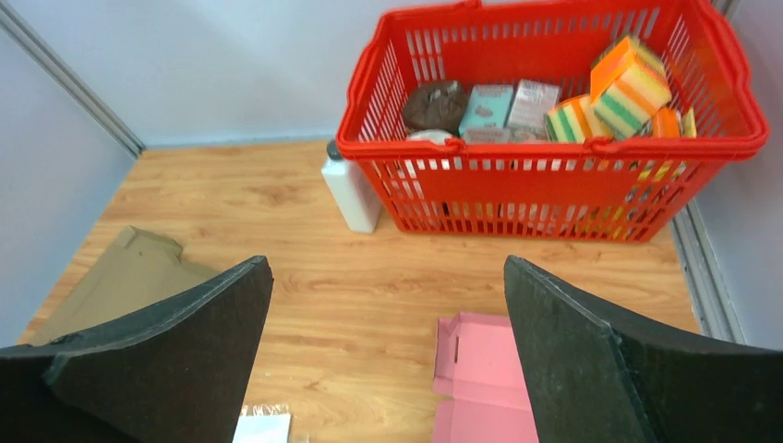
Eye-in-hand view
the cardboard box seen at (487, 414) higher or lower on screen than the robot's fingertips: lower
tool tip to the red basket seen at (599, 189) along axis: 25.3cm
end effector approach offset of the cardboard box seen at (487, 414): 4.6cm
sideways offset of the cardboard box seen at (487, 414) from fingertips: right 13.2cm
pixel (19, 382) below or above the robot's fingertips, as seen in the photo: below
